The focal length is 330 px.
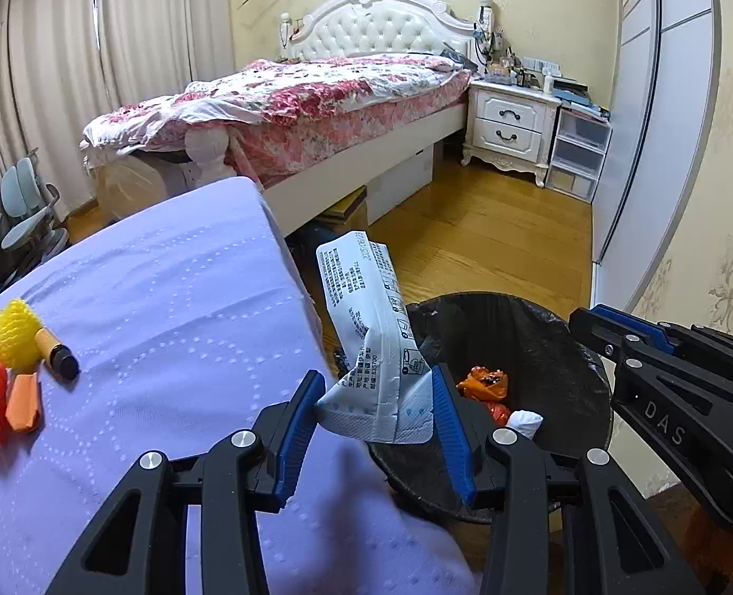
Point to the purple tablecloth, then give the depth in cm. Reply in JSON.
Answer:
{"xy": [161, 312], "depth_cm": 20.1}

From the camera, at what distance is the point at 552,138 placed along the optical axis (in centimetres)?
145.8

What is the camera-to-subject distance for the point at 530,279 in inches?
42.84

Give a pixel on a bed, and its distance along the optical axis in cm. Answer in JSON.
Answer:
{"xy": [319, 101], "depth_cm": 73.8}

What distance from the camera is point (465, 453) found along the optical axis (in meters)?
0.071

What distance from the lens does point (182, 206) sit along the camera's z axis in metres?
0.321

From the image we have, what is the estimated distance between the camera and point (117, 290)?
0.224 metres

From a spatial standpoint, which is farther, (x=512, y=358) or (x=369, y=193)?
(x=369, y=193)

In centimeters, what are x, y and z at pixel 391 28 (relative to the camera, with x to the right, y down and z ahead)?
(17.0, -195.2, 174.1)

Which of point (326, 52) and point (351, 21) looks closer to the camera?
point (351, 21)

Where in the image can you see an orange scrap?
[24,407]

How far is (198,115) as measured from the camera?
46.3 centimetres

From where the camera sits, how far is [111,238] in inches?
11.55

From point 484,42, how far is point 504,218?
50.64 inches

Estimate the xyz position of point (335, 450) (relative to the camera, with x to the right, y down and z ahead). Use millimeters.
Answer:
(-14, 68, 132)

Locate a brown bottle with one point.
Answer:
(58,357)

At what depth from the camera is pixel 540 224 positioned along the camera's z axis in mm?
1355

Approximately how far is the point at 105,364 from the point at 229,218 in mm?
175

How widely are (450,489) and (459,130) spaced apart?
6.633 ft

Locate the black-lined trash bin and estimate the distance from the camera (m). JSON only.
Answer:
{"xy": [556, 344], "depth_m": 0.332}

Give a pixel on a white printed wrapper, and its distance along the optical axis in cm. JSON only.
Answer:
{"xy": [369, 333], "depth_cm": 10.9}

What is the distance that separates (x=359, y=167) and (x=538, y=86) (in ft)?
4.949
